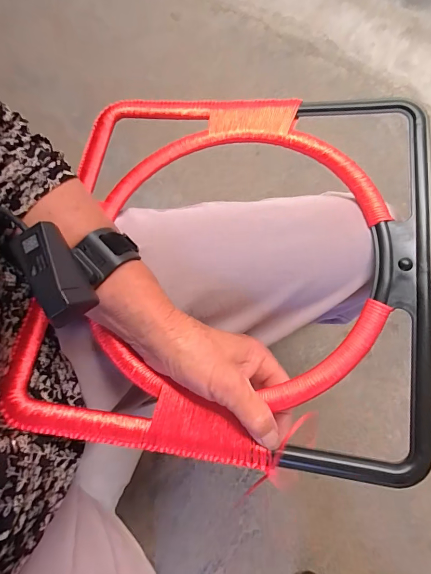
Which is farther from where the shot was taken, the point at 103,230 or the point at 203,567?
the point at 203,567

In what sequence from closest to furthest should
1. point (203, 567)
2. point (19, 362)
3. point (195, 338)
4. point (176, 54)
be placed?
point (195, 338) < point (19, 362) < point (203, 567) < point (176, 54)

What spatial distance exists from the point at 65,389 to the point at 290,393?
191mm

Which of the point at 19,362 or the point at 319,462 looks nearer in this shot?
the point at 319,462

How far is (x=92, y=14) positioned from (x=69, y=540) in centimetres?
129.2

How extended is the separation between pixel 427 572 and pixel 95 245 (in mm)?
917

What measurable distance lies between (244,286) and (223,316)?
1.35 inches

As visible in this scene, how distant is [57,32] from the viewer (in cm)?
108.8

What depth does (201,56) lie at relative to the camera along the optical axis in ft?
3.425

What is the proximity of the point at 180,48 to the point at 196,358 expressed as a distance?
3.641 ft

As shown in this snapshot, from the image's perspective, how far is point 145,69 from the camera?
111.4 cm

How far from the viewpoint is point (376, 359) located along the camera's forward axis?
806mm

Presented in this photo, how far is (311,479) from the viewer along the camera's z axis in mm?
771

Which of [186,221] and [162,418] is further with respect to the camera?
[186,221]

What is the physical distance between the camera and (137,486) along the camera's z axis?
0.766m

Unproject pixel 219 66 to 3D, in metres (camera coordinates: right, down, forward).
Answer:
(0.012, -0.642, 1.028)

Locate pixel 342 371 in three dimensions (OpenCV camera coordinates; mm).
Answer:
(97, 64, 284)

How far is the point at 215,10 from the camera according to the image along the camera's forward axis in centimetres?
101.8

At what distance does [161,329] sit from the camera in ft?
0.896

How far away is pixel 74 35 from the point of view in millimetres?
1099

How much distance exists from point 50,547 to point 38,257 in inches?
11.58

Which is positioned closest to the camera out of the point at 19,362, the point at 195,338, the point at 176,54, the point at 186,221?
the point at 195,338

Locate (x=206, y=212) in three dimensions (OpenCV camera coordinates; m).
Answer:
(-0.008, -0.072, 0.347)
